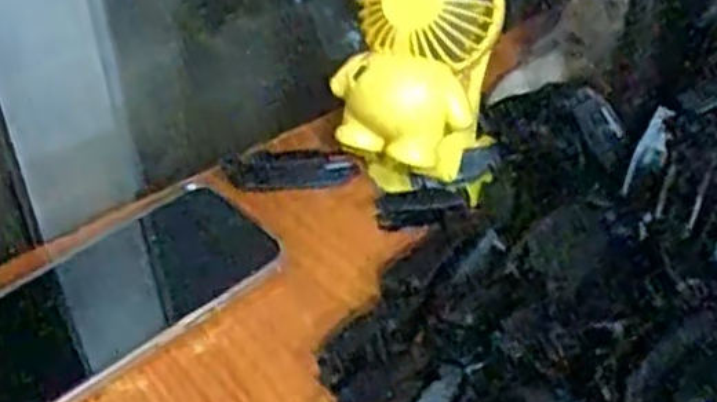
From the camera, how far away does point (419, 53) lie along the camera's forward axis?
0.440m

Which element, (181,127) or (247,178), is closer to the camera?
(247,178)

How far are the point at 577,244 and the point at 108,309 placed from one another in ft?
0.961

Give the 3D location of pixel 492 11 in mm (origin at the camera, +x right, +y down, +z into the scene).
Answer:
(63, -90, 447)

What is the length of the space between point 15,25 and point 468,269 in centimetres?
53.1

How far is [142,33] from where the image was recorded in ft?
2.457

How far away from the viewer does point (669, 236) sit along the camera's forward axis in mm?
398

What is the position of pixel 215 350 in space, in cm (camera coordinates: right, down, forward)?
(-6.7, 7.0, 44.1)

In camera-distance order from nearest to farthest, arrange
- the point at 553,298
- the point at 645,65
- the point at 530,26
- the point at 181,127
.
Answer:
the point at 553,298 < the point at 645,65 < the point at 530,26 < the point at 181,127

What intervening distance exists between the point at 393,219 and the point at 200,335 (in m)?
0.124

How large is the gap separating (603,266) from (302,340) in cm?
14.4

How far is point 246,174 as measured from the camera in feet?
1.714

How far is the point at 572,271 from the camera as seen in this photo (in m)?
0.400

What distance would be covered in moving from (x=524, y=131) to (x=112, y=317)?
0.271m

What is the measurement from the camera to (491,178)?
0.515 meters

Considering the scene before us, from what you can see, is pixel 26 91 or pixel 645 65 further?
pixel 26 91

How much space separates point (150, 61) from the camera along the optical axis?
78.4cm

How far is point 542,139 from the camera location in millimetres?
510

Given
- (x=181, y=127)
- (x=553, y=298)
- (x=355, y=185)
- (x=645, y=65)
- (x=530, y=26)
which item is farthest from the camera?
(x=181, y=127)

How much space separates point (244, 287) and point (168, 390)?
0.217 ft

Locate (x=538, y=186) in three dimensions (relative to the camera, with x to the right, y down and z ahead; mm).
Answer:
(91, -8, 484)

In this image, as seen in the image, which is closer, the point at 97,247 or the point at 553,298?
the point at 553,298

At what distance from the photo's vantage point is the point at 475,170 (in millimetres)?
520
